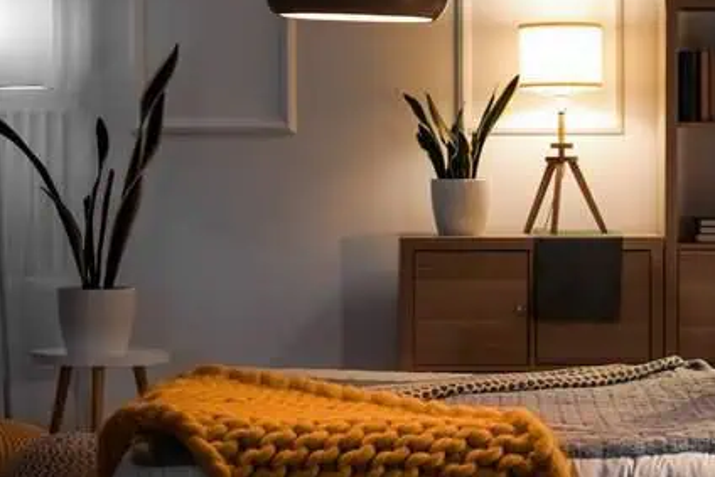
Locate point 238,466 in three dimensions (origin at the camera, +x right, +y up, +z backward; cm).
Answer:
(-24, -46, -409)

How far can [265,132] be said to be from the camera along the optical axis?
279 inches

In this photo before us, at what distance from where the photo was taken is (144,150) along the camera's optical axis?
670 centimetres

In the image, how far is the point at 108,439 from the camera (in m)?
4.39

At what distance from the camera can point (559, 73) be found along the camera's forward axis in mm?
6675

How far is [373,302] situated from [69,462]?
1.61 m

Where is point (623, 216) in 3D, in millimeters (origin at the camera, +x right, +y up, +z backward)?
(919, 76, -7026)

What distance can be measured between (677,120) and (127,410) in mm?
2854

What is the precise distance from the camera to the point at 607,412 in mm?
4824

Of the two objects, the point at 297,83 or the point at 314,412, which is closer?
the point at 314,412

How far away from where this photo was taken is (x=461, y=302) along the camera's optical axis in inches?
258

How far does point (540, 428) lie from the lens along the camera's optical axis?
162 inches

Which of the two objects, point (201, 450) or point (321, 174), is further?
point (321, 174)

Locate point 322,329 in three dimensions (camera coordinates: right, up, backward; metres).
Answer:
(-0.12, -0.32, -7.11)

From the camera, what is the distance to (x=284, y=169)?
23.3ft

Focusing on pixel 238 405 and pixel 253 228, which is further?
pixel 253 228

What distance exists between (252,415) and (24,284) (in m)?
3.04

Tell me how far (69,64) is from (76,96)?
0.37 feet

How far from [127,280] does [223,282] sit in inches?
13.2

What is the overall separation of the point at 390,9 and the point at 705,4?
2.45m

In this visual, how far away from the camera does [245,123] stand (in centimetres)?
709
